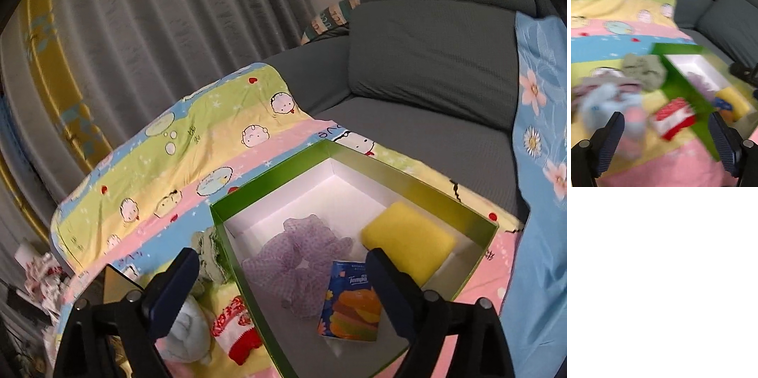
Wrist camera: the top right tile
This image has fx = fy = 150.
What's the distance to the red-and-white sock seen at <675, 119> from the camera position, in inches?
Looks like 9.2 in.
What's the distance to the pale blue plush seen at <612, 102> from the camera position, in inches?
Looks like 7.2 in.
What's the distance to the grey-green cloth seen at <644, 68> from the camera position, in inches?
Looks like 11.6 in.
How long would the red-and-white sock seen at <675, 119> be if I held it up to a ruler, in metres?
Best guess, 0.070 m.
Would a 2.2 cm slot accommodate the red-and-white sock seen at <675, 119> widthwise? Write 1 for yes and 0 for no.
0
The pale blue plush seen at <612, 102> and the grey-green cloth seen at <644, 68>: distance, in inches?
4.8 in
